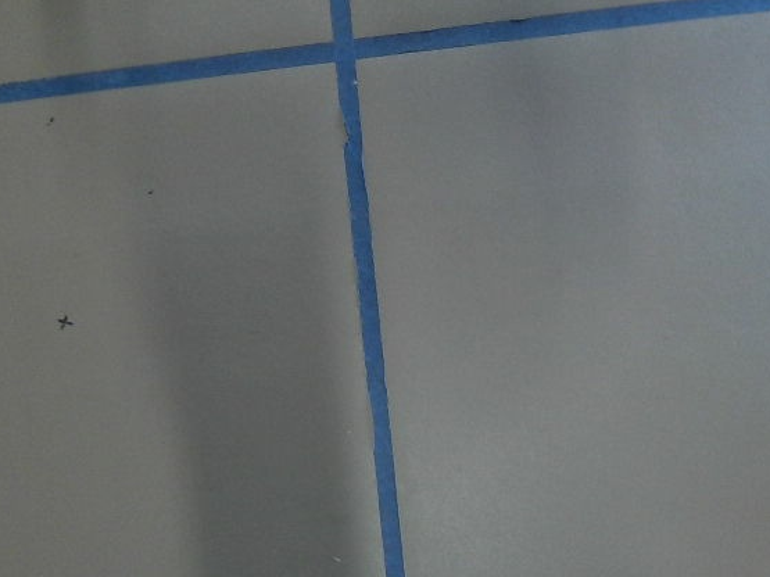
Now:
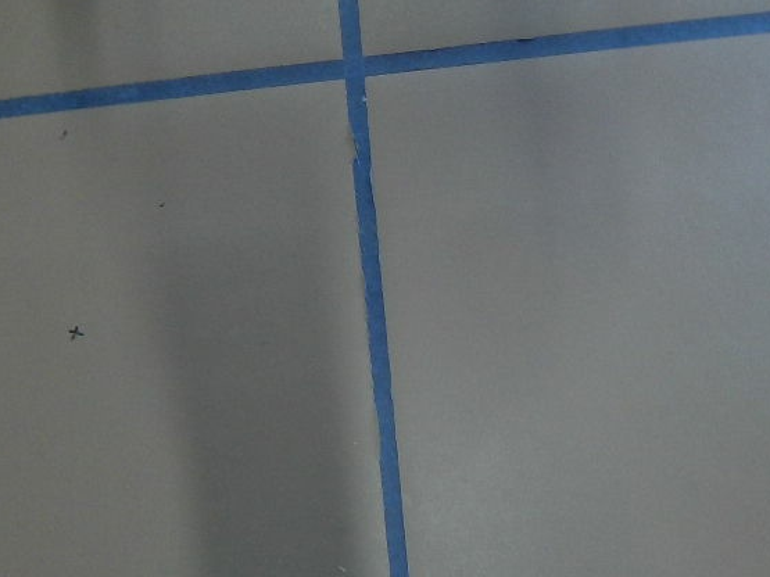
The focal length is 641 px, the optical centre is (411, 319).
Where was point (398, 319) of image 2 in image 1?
[392, 306]
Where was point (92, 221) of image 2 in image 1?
[80, 209]
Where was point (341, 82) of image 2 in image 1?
[332, 65]
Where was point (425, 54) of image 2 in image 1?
[416, 36]
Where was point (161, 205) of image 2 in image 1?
[150, 193]
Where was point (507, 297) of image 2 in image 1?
[501, 283]
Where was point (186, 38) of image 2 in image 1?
[173, 21]
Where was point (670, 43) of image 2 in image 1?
[667, 23]
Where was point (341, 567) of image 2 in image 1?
[336, 557]
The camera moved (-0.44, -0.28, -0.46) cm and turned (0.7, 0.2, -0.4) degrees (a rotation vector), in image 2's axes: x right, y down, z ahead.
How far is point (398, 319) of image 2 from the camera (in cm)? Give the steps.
Same point in image 1: (392, 306)
Lens distortion: small
Without the rotation = (392, 306) rotated by (-0.7, -0.2, 0.4) degrees = (390, 314)
Parallax in x = 390 - 398 = -8 px, too small to triangulate
Depth by eye ≈ 34.1 cm
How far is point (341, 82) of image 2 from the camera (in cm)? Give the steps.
Same point in image 1: (332, 65)
Lens distortion: small
Without the rotation = (332, 65) rotated by (-0.7, -0.2, 0.4) degrees = (332, 73)
Parallax in x = 332 - 341 = -9 px, too small to triangulate
Depth by eye ≈ 33.3 cm
